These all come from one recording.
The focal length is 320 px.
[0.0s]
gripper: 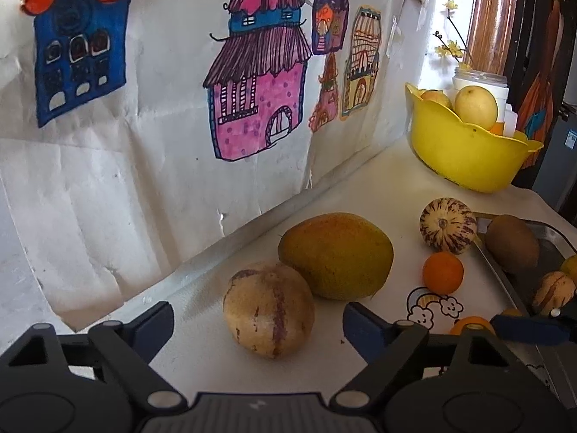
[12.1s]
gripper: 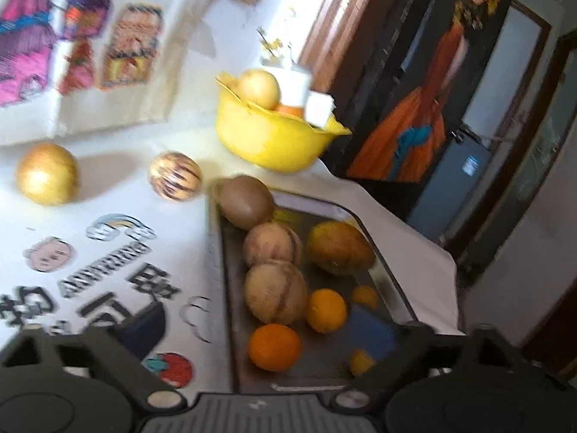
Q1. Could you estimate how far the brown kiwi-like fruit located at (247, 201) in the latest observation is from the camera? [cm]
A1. The distance between the lens and the brown kiwi-like fruit located at (247, 201) in the latest observation is 30.7 centimetres.

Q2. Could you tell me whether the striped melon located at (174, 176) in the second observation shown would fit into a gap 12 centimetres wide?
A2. yes

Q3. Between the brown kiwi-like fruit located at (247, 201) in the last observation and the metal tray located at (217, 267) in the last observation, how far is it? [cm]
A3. The Euclidean distance from the metal tray located at (217, 267) in the last observation to the brown kiwi-like fruit located at (247, 201) in the last observation measures 8.2 centimetres.

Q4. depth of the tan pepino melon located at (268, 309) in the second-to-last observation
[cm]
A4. Seen from the camera, the tan pepino melon located at (268, 309) in the second-to-last observation lies at a depth of 14.5 centimetres.

